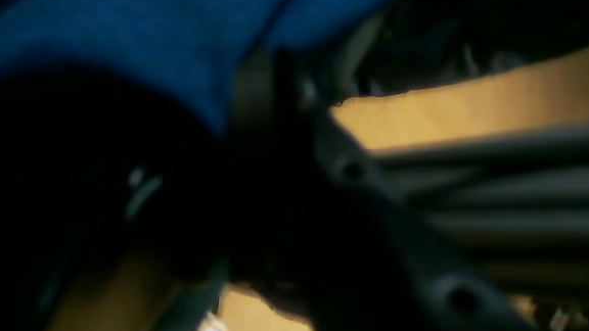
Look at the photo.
1. which of the point at 412,79 and the point at 489,231 does the camera see from farther away
the point at 412,79
2. Range to the point at 583,233? Roughly is fine.
23 cm
3. At what distance from the camera does the point at 496,216 appear? Roughly is fine.
25 cm
4. Is the point at 554,211 or is the point at 519,46 the farther one from the camera?
the point at 519,46
